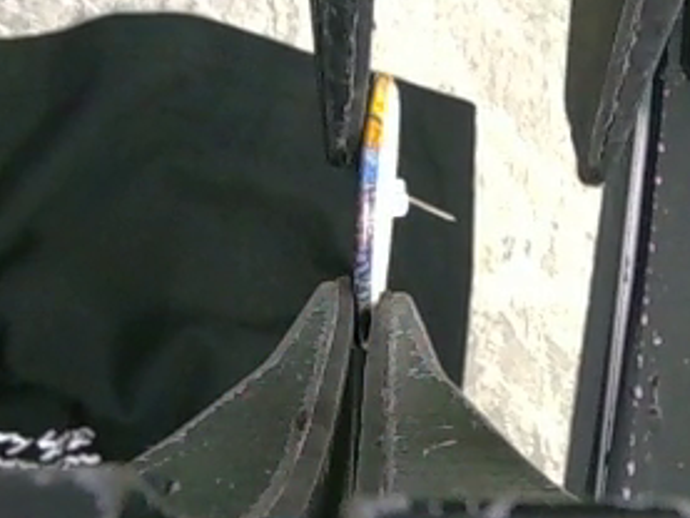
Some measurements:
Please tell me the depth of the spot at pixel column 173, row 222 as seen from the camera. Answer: approx. 37.3 cm
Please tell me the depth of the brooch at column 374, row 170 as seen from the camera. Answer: approx. 13.7 cm
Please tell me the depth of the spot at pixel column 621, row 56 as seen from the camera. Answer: approx. 13.1 cm
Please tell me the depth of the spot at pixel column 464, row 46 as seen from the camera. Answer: approx. 47.7 cm
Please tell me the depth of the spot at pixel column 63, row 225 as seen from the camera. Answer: approx. 34.5 cm
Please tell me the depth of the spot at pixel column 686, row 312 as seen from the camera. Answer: approx. 51.7 cm
